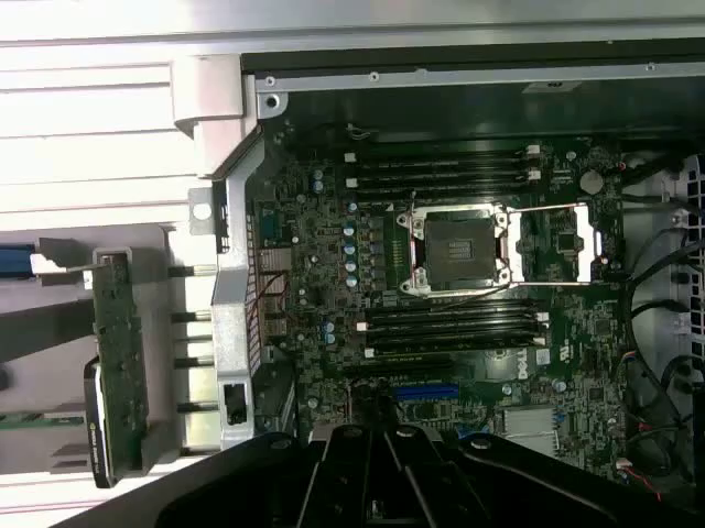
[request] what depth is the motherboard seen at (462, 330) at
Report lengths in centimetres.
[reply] ~36.1 cm
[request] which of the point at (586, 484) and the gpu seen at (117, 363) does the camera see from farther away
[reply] the gpu seen at (117, 363)
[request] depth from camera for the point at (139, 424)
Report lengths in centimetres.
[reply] ~33.7 cm
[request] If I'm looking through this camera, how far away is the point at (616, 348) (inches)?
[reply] ~14.5 in
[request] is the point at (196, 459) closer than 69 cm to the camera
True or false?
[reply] true
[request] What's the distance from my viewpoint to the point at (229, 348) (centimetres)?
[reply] ~20.8 cm
